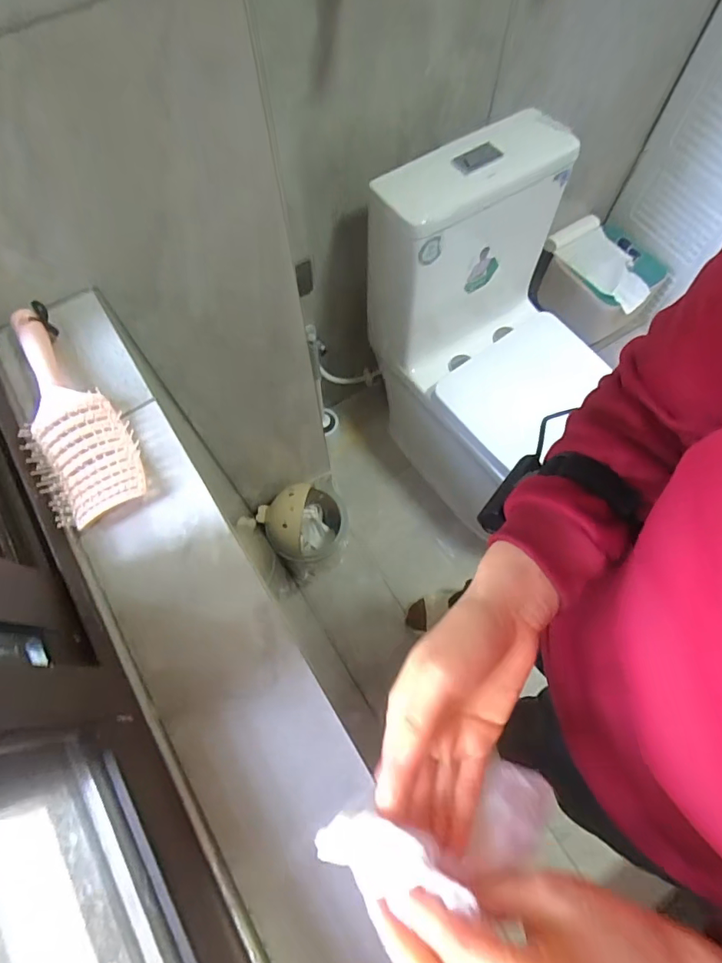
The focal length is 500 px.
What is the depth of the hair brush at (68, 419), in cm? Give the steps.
Edge pixels: (11, 315), (117, 509)
True size across the view ≈ 20.0 cm
Size in the image = √((117 - 11)² + (509 - 315)²) = 221 px
Distance = focal length × true size / size in the image = 500 × 20.0 / 221 = 45.2 cm
